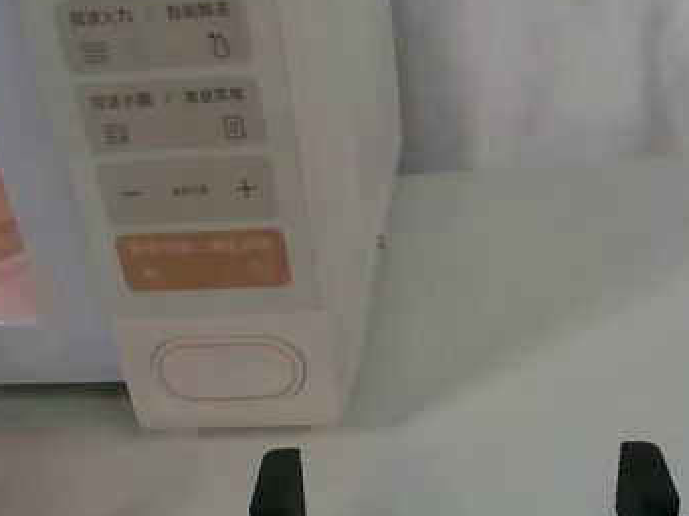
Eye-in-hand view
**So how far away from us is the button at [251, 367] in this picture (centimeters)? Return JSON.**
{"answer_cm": 29.1}

